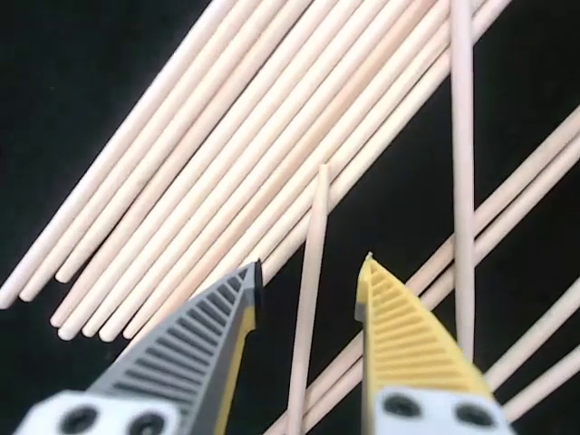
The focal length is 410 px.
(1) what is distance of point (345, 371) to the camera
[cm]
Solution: Measured from the camera, point (345, 371) is 14.5 centimeters away.
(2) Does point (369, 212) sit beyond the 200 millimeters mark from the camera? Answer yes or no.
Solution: No
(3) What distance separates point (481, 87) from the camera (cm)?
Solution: The estimated depth of point (481, 87) from the camera is 12.7 centimeters.
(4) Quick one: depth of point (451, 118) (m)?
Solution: From the lens, point (451, 118) is about 0.128 meters away.
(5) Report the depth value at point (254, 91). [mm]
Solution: The estimated depth of point (254, 91) from the camera is 129 millimeters.
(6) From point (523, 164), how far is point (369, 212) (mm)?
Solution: Point (369, 212) lies at a distance from point (523, 164) of about 50 millimeters.
